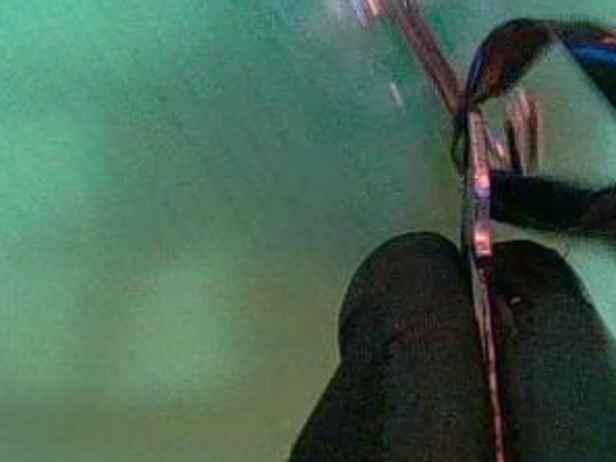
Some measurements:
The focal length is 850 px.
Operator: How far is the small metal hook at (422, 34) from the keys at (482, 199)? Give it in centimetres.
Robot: I get 2.1 centimetres.
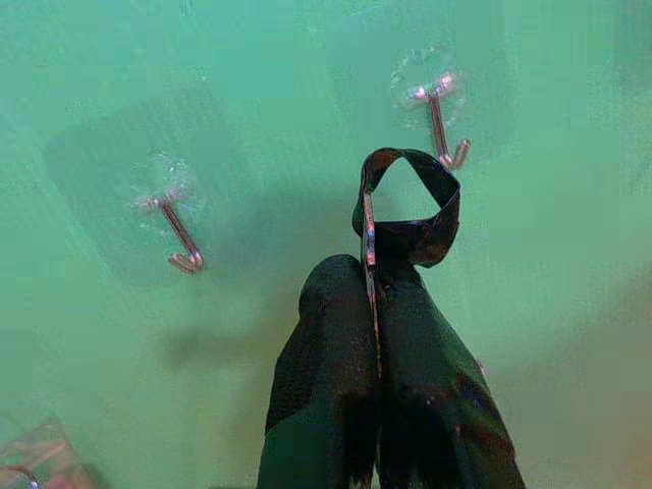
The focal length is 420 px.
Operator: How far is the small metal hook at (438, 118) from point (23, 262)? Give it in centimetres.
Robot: I get 14.1 centimetres.
